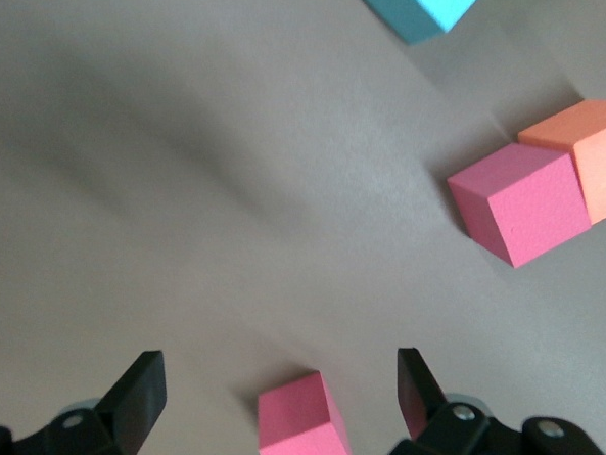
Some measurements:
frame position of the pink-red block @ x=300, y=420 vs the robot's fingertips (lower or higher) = lower
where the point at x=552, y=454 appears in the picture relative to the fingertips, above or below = below
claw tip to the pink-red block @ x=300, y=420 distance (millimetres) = 171
